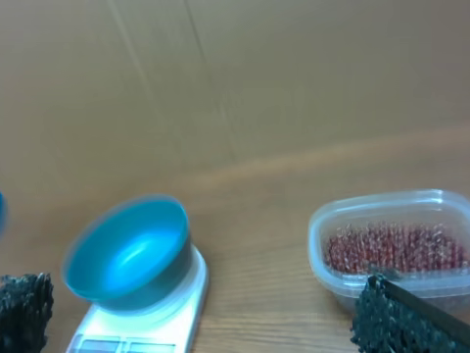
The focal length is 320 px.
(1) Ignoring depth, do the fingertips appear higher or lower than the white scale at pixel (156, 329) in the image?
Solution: higher
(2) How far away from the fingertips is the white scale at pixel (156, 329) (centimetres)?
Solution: 32.4
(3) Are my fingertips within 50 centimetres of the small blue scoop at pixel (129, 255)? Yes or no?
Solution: yes
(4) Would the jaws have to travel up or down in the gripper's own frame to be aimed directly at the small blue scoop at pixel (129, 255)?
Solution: down
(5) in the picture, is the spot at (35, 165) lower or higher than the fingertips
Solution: higher
